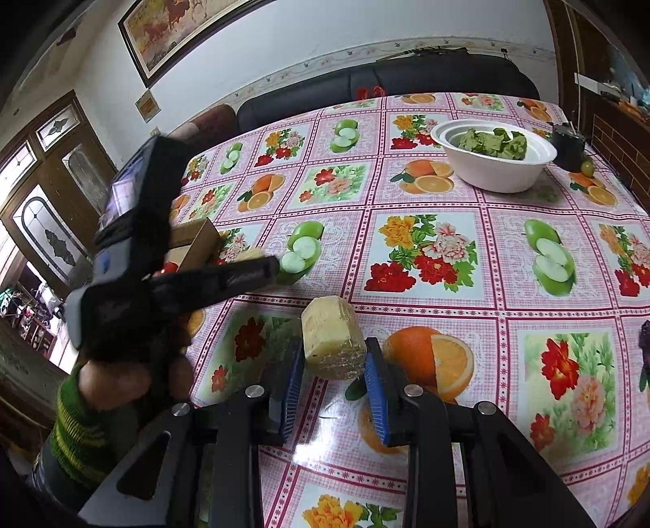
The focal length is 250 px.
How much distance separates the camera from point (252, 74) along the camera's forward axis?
124.8 centimetres

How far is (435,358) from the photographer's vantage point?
0.149 meters

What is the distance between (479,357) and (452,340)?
2.3 centimetres

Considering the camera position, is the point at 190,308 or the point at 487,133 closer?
the point at 190,308

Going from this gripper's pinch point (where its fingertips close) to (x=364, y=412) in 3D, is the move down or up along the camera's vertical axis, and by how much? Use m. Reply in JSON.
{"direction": "down", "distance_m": 0.048}

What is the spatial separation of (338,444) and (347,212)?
0.223 metres

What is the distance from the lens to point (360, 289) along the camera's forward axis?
20.3 cm

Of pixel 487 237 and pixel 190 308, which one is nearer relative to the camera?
pixel 190 308

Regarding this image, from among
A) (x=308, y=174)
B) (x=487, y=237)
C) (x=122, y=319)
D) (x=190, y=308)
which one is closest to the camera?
(x=122, y=319)

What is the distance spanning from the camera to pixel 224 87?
134.5 cm

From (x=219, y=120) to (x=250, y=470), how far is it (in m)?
1.935

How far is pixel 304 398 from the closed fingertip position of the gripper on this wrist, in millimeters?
59

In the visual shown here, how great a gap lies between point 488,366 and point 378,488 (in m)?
0.103

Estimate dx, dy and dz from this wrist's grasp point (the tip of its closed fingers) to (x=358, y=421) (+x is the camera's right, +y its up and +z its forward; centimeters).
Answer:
(1.6, -5.3, 1.0)

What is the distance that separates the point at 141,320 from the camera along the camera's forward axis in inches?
3.31

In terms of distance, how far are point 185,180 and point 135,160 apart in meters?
0.514

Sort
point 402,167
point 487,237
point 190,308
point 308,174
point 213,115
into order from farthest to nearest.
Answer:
1. point 213,115
2. point 308,174
3. point 402,167
4. point 487,237
5. point 190,308

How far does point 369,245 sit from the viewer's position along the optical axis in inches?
9.06

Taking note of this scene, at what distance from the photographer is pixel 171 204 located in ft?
0.344

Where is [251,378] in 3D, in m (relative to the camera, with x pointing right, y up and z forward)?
(-0.064, -0.079, 0.181)

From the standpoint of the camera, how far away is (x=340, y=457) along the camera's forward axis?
126mm

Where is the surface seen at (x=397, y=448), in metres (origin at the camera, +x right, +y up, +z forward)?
(0.039, -0.101, 0.120)

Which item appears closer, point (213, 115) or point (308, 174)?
point (308, 174)

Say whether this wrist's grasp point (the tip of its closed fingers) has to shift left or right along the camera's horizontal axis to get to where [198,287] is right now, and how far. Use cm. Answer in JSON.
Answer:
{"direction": "left", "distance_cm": 6.3}

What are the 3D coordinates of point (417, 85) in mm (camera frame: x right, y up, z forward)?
(434, 983, 931)

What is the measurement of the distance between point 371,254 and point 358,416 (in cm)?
13.8

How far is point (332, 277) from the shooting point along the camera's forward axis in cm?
22.1
